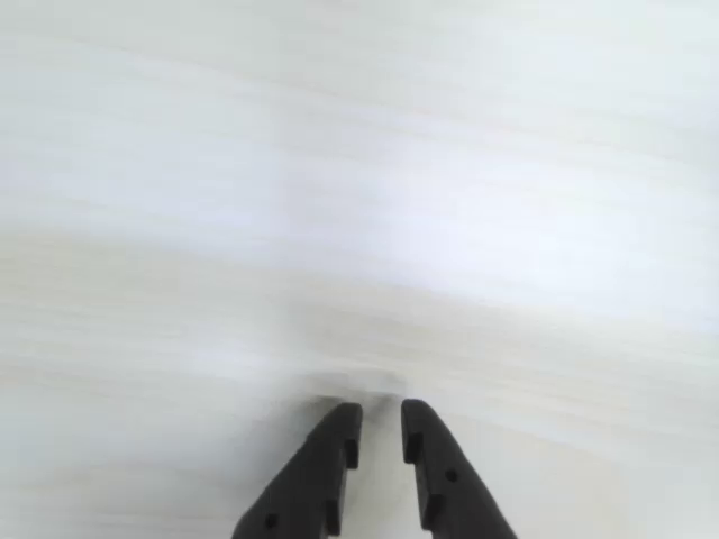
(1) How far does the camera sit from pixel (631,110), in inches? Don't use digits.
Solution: five inches
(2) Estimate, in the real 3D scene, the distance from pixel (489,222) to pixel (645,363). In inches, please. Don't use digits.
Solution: three inches
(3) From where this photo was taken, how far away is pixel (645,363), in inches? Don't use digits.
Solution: five inches
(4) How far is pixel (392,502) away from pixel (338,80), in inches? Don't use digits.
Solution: five inches
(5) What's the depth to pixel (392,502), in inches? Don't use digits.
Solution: five inches
